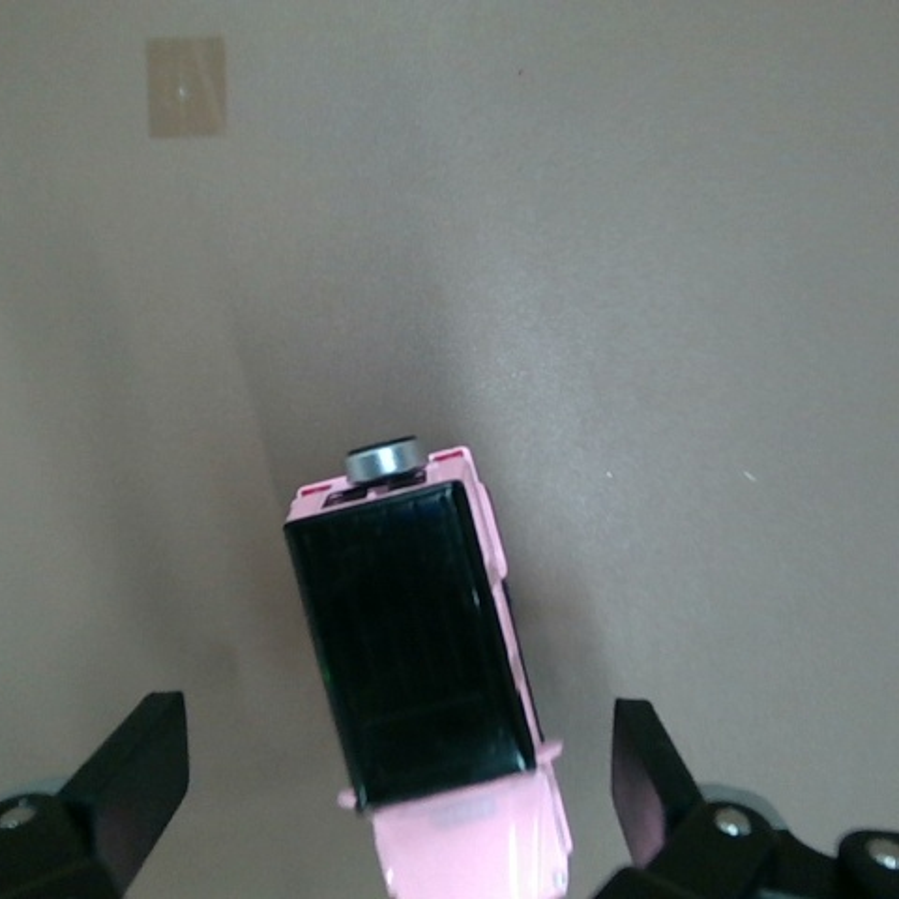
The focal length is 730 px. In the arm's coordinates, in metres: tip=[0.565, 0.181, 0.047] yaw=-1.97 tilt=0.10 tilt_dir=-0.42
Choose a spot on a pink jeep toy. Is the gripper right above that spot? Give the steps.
Pink jeep toy: at (422, 647)
Going straight down, the gripper lands at: (406, 716)
Gap right in the picture ≈ 0.004 m
Gap up in the picture ≈ 0.017 m
Picture right, in the arm's axes = (cos(yaw), sin(yaw)) = (cos(-1.97), sin(-1.97)) = (-0.389, -0.921)
Picture up, in the arm's axes = (-sin(yaw), cos(yaw)) = (0.921, -0.389)
Move = gap right × picture right + gap up × picture up = 0.004 × (-0.389, -0.921) + 0.017 × (0.921, -0.389) = (0.014, -0.010) m
Goal = tip + move = (0.565, 0.181) + (0.014, -0.010) = (0.579, 0.171) m
Length of the move = √(0.014² + (-0.010)²) = 0.017 m
Lined up (within 0.02 m)? 0.017 < 0.02, so yes
